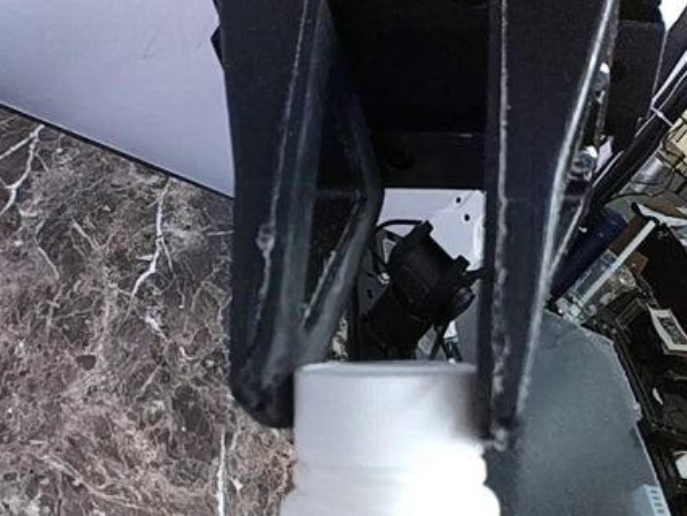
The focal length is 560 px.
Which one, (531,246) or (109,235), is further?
(109,235)

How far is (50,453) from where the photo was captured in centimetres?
33.7

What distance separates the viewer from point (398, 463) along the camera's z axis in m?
0.066

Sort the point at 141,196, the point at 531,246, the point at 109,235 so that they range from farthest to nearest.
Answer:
the point at 141,196 → the point at 109,235 → the point at 531,246

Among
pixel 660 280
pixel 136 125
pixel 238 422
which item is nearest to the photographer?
pixel 238 422

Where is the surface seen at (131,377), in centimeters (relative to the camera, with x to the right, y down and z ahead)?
(-17.2, 9.5, 41.9)

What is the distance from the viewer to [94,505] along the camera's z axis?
327mm

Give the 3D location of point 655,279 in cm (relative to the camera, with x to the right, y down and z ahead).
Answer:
(204.3, 12.4, 324.5)

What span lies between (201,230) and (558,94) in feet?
1.813

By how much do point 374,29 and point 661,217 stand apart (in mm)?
4120

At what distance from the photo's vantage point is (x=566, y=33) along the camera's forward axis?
7.4 centimetres

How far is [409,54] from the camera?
0.114m

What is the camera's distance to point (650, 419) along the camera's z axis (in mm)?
738

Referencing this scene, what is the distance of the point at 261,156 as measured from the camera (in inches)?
3.25

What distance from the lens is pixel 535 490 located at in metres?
0.538

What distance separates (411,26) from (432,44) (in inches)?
0.41

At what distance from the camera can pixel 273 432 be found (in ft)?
1.477

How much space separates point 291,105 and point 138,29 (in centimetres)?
61.4

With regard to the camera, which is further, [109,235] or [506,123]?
[109,235]

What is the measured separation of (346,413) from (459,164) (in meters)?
0.082

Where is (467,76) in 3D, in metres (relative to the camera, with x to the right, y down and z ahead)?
(0.027, -0.040, 0.116)

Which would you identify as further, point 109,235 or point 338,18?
point 109,235

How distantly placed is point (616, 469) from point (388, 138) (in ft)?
2.250
